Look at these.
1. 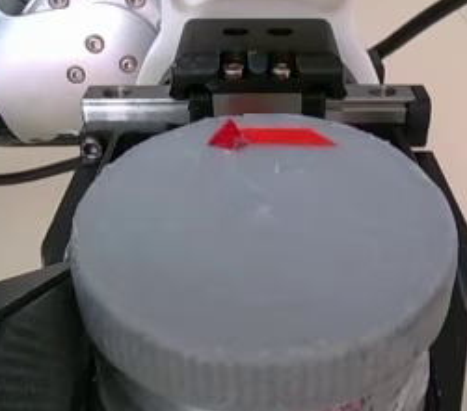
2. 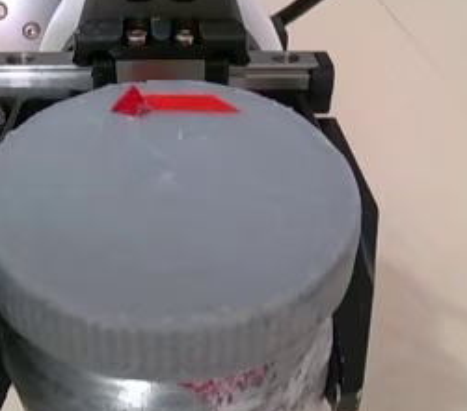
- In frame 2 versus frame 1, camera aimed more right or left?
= right
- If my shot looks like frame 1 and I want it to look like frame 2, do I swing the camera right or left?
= right
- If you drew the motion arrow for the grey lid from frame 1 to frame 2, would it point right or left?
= left
